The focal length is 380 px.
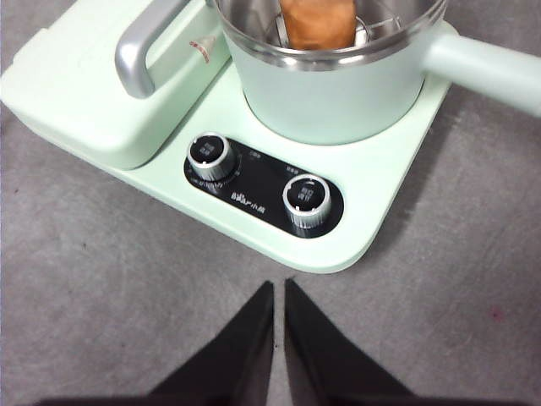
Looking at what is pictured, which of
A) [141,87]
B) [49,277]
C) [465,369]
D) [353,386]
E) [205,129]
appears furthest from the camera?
[49,277]

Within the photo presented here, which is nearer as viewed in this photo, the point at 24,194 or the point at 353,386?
the point at 353,386

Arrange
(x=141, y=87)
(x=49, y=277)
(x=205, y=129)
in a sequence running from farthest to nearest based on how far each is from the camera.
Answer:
(x=49, y=277)
(x=205, y=129)
(x=141, y=87)

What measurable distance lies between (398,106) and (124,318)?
27.6 centimetres

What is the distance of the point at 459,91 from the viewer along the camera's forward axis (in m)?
0.369

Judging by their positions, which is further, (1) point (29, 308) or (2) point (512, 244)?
(1) point (29, 308)

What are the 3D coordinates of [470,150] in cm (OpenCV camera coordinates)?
(17.2, -4.5, 34.1)

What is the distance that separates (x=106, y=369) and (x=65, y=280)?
91mm

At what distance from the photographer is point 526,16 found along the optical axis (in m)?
0.399

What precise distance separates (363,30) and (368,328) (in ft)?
0.768

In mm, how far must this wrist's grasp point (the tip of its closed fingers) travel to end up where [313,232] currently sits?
146

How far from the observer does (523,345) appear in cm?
26.8

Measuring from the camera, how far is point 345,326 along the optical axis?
291mm

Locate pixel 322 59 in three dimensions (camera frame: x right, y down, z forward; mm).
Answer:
(26, -82, 222)

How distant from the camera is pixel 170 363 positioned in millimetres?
298

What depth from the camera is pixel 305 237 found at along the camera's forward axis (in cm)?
26.6

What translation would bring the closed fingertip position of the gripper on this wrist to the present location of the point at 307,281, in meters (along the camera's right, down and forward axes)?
(0.023, 0.035, 0.188)

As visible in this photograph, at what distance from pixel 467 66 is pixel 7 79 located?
0.372 meters

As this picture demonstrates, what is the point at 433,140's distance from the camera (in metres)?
0.350

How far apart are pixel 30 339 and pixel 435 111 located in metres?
0.383

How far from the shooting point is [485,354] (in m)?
0.269

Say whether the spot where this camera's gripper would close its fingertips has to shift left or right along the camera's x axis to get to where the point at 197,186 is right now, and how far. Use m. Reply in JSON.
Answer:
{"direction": "left", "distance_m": 0.064}

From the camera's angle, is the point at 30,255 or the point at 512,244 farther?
the point at 30,255

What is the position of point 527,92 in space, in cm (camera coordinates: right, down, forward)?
(14.7, -6.4, 22.6)

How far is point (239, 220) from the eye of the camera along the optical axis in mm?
282

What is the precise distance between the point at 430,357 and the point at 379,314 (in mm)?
44

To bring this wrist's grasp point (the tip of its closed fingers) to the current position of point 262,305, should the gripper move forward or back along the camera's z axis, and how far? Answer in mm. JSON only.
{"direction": "back", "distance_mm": 21}
